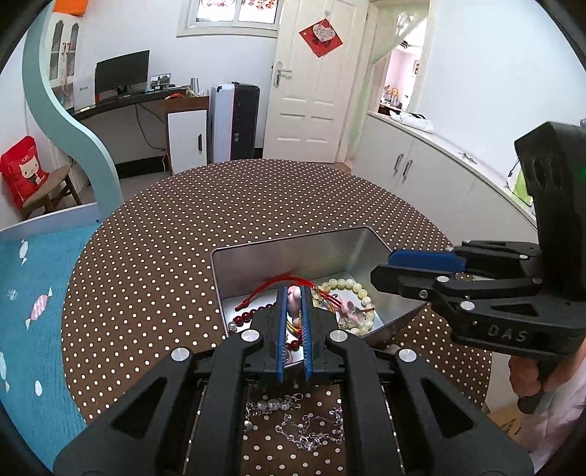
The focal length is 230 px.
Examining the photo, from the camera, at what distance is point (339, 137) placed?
87.36 inches

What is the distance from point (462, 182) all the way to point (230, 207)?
0.902 meters

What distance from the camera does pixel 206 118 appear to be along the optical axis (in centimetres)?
125.4

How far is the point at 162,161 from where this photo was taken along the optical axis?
5.952 ft

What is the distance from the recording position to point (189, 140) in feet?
4.272

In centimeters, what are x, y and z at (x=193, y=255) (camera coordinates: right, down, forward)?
(-11.0, 2.2, 23.2)

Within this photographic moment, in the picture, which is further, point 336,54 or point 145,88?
point 336,54

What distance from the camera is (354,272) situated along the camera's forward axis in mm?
234

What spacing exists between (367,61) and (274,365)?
8.277ft

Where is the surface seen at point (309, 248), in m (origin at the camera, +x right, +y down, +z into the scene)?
(0.013, 0.011, 0.193)

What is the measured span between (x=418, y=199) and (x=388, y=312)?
96.3 centimetres

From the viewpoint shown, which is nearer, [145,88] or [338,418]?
[338,418]

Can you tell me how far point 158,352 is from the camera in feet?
0.472

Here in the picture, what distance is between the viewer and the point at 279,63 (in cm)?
153.3

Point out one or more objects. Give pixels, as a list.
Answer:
- small pink charm (294,304)

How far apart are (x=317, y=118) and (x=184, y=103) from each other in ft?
4.370

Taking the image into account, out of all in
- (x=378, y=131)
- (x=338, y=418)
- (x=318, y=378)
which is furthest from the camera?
(x=378, y=131)

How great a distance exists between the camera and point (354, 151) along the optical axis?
2380 mm
